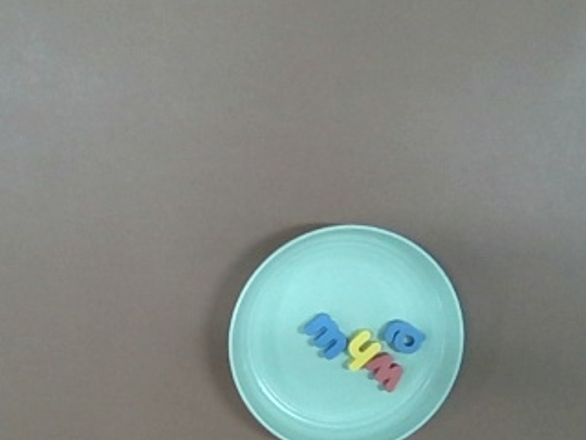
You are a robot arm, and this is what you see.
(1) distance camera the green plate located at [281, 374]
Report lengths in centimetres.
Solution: About 61.4 centimetres.
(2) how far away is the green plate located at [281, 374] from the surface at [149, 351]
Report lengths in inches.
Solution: About 4.6 inches.
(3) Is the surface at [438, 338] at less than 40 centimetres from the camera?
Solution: No.
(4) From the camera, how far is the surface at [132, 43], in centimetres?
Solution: About 57.6 centimetres.
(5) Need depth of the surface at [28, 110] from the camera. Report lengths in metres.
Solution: About 0.568 metres.
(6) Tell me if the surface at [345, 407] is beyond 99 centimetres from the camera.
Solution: No.
